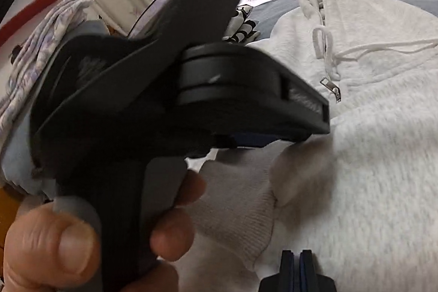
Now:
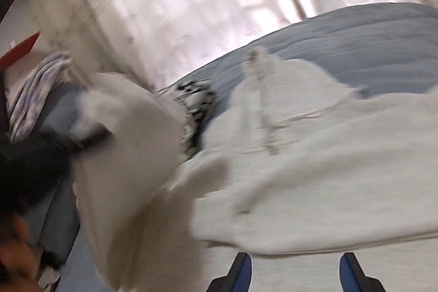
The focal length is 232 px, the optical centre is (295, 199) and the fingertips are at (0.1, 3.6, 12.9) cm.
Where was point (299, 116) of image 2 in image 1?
[381, 45]
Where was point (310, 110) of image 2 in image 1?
[396, 41]
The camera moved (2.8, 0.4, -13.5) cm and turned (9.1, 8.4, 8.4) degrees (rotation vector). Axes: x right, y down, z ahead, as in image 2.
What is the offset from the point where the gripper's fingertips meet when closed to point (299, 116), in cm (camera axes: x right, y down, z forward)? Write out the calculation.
Match in image 1: (381, 45)
Lens distortion: too large to triangulate
Depth by eye ≈ 33.4 cm
Right of the camera ≈ 0.6 cm
Down from the camera ≈ -12.4 cm
From the fingertips = (right, down, depth) - fingertips = (0.6, -12.4, 33.4) - (0.1, 3.6, 12.9) = (0.5, -16.0, 20.5) cm
If I closed now, would that point be between the fingertips? no
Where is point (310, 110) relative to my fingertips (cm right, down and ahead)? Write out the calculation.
Match in image 1: (396, 41)
Lens distortion: too large to triangulate
Depth by eye ≈ 33.6 cm
Right of the camera ≈ 2.2 cm
Down from the camera ≈ -13.5 cm
From the fingertips = (right, down, depth) - fingertips = (2.2, -13.5, 33.6) - (0.1, 3.6, 12.9) = (2.1, -17.1, 20.7) cm
If I closed now, would that point be between the fingertips? no
